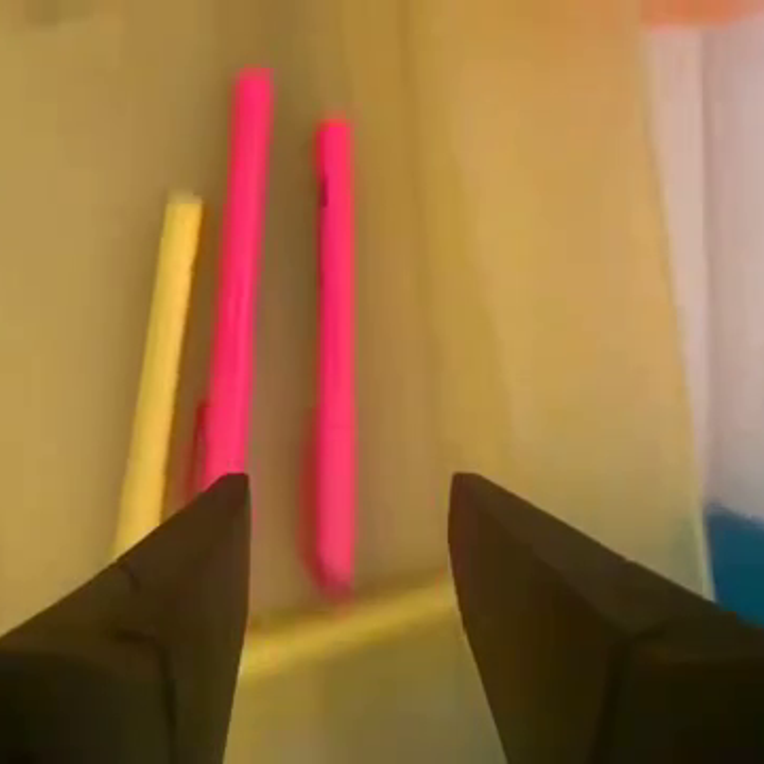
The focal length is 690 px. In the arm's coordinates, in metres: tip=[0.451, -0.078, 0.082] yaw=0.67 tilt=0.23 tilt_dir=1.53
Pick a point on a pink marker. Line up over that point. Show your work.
Pink marker: pixel (334, 410)
Spot straight below the gripper: (279, 392)
Offset right in the image ≈ 0.015 m
Offset up in the image ≈ -0.004 m
Image right, in the arm's axes = (cos(yaw), sin(yaw)) = (cos(0.67), sin(0.67)) = (0.784, 0.621)
Image up, in the arm's axes = (-sin(yaw), cos(yaw)) = (-0.621, 0.784)
Move = offset right × image right + offset up × image up = 0.015 × (0.784, 0.621) + (-0.004) × (-0.621, 0.784) = (0.014, 0.006) m
Target = tip + move = (0.451, -0.078) + (0.014, 0.006) = (0.465, -0.072) m
Distance to move = √(0.014² + 0.006²) = 0.015 m
Lined up already (within 0.02 m)? 0.015 < 0.02, so yes
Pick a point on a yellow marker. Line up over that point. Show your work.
Yellow marker: pixel (147, 467)
Spot straight below the gripper: (279, 392)
Offset right in the image ≈ -0.037 m
Offset up in the image ≈ -0.018 m
Image right, in the arm's axes = (cos(yaw), sin(yaw)) = (cos(0.67), sin(0.67)) = (0.784, 0.621)
Image up, in the arm's axes = (-sin(yaw), cos(yaw)) = (-0.621, 0.784)
Move = offset right × image right + offset up × image up = -0.037 × (0.784, 0.621) + (-0.018) × (-0.621, 0.784) = (-0.018, -0.037) m
Target = tip + move = (0.451, -0.078) + (-0.018, -0.037) = (0.433, -0.115) m
Distance to move = √((-0.018)² + (-0.037)²) = 0.041 m
Lined up already (within 0.02 m)? 0.041 ≥ 0.02, so no
